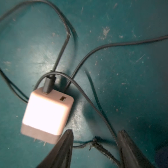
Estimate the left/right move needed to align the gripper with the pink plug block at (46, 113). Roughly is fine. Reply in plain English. Probably 5 centimetres to the left.
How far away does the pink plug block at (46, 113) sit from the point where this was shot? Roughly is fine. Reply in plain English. It's roughly 10 centimetres from the lens.
